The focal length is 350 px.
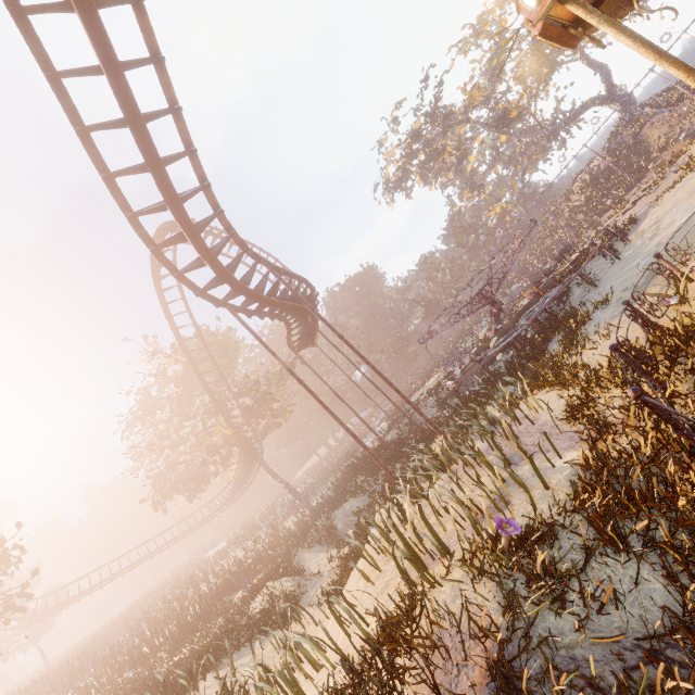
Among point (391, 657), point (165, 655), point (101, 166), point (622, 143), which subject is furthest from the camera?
point (622, 143)

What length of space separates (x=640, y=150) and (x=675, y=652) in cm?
4669

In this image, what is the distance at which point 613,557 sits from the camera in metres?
4.20

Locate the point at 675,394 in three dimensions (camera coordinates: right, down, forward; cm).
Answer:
(537, 77, 568)

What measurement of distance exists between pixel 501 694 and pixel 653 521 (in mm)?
2654

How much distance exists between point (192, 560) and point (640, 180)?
67235mm

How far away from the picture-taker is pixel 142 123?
7441 mm

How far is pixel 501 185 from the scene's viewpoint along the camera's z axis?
60.3 m

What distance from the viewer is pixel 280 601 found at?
13.1 meters

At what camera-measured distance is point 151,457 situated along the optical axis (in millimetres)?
30234

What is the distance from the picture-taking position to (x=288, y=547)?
1733 centimetres

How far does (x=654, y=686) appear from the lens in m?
2.95

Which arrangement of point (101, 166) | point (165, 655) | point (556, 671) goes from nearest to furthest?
point (556, 671)
point (101, 166)
point (165, 655)

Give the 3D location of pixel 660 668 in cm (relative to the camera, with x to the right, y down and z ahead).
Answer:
(249, 255, 276)

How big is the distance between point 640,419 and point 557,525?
2.73 meters

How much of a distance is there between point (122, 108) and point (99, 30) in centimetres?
118

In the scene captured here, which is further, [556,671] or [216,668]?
[216,668]

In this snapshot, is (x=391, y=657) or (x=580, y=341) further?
(x=580, y=341)

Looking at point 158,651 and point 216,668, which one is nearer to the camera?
point 216,668

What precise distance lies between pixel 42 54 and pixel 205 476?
93.3 feet

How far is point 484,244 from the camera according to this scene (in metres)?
71.2

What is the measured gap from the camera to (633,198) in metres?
28.3

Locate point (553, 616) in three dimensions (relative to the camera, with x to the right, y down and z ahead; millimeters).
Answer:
(2269, 2964, 3832)
